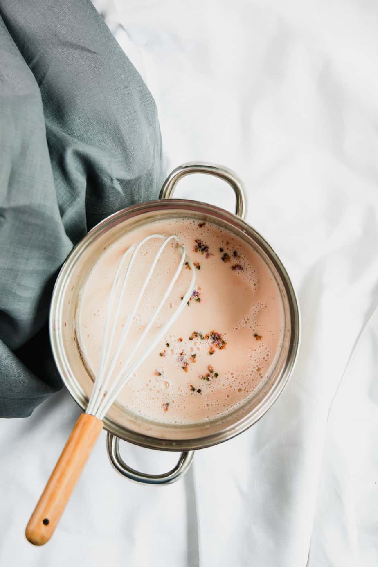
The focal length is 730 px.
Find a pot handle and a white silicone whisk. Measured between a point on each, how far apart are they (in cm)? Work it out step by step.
Pot handle: pixel (211, 172), depth ≈ 61.0 cm
White silicone whisk: pixel (104, 386), depth ≈ 57.6 cm
Offset in the image plane ≈ 19.5 cm
Depth offset = 61.0 − 57.6 = 3.4 cm
Straight-line distance = √(offset in the image plane² + depth offset²) = √(19.5² + 3.4²) = 19.8 cm
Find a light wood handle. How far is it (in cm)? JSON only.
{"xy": [63, 479], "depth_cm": 52.2}
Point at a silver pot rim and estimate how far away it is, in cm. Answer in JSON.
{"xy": [196, 210], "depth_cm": 63.3}
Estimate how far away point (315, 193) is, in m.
0.724
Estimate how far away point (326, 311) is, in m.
0.682
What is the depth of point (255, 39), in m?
0.742
